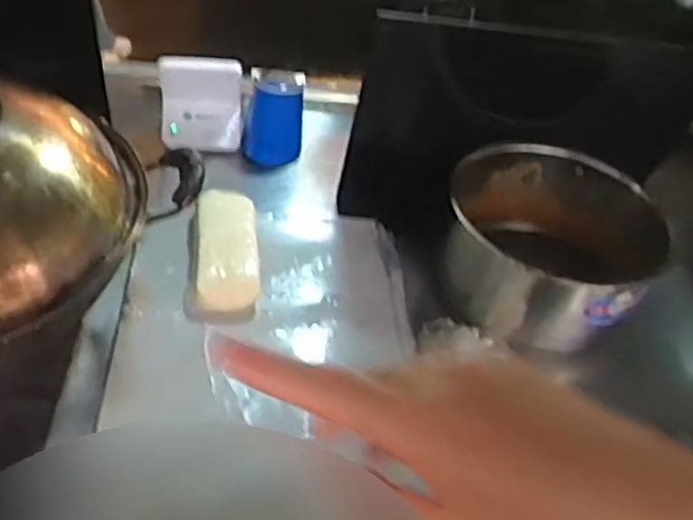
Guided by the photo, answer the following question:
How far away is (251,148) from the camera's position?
1.012 metres

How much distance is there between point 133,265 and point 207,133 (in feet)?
0.831

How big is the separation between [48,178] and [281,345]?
312 mm

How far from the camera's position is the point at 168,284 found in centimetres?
80.9

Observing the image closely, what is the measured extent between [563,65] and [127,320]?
0.713 metres

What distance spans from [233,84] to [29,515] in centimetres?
57.9

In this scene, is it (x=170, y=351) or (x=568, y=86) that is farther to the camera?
(x=568, y=86)

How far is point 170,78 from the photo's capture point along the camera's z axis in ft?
3.114

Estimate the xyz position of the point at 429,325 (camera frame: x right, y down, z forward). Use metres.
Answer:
(0.096, 0.076, 0.839)

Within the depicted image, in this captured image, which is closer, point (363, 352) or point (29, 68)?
point (363, 352)

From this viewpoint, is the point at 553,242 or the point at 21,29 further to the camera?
the point at 21,29

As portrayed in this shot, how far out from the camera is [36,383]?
0.696m

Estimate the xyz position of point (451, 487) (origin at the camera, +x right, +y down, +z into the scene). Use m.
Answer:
(0.038, 0.083, 0.263)

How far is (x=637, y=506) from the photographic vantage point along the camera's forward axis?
0.247 metres

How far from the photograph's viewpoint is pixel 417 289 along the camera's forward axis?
933 millimetres

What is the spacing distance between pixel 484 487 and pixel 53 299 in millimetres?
448

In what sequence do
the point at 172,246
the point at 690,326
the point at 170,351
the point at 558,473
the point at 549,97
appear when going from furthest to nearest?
the point at 549,97 → the point at 690,326 → the point at 172,246 → the point at 170,351 → the point at 558,473

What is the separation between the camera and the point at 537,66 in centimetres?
114.0

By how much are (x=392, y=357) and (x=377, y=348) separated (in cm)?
1.9

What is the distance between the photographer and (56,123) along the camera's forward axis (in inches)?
27.51

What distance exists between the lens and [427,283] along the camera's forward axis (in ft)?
2.993

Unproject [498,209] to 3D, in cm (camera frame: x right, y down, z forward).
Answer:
(19.6, -6.5, 93.9)

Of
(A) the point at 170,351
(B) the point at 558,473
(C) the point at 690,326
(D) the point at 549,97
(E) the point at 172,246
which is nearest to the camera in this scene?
(B) the point at 558,473
